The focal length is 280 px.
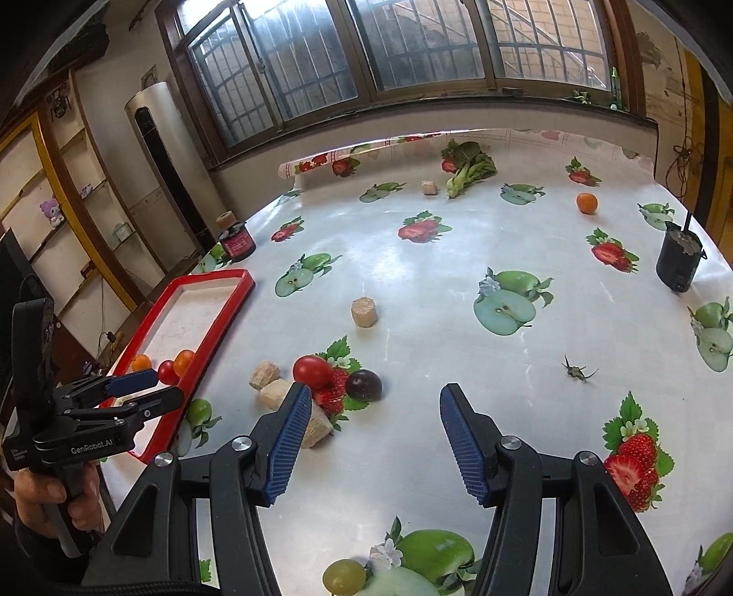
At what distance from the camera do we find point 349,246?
1.311 ft

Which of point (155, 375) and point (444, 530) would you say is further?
point (155, 375)

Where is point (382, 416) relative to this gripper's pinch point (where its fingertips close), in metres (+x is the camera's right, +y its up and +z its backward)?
(0.006, -0.042, -0.081)

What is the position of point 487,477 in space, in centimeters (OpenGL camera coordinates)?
(3.3, -4.6, -6.6)

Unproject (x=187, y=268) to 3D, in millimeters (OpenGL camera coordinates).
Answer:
(-1113, 284, -1409)

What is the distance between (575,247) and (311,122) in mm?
1654

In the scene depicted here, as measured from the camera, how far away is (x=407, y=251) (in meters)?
0.351

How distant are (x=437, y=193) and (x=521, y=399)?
1.274 feet

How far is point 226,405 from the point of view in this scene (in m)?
0.255

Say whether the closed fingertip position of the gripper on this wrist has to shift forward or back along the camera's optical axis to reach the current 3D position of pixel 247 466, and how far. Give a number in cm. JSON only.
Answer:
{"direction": "back", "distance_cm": 5.9}

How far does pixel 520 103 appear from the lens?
812mm

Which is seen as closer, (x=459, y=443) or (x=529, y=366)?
(x=459, y=443)

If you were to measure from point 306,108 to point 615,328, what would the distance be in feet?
6.271

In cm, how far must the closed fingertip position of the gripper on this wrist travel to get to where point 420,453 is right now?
8.6

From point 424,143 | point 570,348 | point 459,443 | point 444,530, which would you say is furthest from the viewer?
point 424,143

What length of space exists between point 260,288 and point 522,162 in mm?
539

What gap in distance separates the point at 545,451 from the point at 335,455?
15.6 centimetres

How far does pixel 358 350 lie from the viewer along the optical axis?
0.864 feet

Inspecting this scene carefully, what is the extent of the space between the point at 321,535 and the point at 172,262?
240.0 centimetres

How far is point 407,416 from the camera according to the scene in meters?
0.204

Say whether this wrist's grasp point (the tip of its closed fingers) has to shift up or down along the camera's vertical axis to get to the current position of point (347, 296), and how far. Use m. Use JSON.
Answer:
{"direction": "up", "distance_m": 0.058}

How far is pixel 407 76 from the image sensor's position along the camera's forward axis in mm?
1032

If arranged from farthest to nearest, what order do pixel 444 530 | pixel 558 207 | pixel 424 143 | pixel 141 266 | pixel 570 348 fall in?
pixel 141 266 > pixel 424 143 > pixel 558 207 > pixel 570 348 > pixel 444 530

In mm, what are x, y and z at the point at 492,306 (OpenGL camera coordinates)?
(114, 9, -255)

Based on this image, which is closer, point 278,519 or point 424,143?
point 278,519

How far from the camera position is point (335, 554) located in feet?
0.460

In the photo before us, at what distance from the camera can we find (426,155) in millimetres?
532
